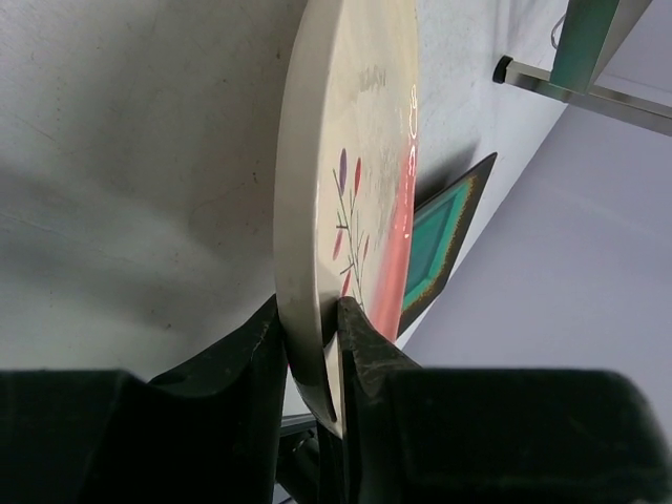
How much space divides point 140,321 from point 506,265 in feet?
2.155

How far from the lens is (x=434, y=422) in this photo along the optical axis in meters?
0.032

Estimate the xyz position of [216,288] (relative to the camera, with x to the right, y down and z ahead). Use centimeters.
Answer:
(-6.0, 1.7, 22.2)

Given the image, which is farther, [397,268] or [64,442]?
[397,268]

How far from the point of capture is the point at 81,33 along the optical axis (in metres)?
0.114

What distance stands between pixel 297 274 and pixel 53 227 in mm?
92

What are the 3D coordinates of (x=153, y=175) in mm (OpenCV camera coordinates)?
(-66, -31, 156)

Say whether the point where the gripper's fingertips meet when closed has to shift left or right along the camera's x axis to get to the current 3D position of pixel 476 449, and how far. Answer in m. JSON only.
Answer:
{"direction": "right", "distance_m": 0.016}

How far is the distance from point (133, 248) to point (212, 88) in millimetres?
71

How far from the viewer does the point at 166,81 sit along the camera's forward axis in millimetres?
141

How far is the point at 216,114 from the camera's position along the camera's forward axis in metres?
0.164

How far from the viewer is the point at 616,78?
2.413ft

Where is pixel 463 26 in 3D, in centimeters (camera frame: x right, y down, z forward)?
(9.4, -15.8, 28.2)

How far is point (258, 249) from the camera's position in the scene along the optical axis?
0.233 m

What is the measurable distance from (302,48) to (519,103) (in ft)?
1.521

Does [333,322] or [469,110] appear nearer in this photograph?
[333,322]

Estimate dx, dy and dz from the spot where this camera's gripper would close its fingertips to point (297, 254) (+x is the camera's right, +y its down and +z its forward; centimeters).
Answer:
(-0.2, -1.7, -4.9)

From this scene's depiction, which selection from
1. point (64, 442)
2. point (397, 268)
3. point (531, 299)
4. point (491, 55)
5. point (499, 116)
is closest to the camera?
point (64, 442)

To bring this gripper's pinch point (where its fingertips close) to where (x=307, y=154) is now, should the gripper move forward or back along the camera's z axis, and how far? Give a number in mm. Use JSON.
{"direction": "back", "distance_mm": 55}

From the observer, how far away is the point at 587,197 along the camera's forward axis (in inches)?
27.58

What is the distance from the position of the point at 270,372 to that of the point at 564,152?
812 mm

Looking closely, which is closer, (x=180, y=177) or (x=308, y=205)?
(x=308, y=205)

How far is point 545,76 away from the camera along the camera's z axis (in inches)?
13.65

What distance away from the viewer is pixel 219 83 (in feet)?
0.518

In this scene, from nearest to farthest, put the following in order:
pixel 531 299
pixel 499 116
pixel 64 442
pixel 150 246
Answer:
pixel 64 442
pixel 150 246
pixel 499 116
pixel 531 299

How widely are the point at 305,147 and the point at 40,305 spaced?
12.0cm

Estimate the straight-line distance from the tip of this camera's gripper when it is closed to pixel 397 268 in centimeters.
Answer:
13.6
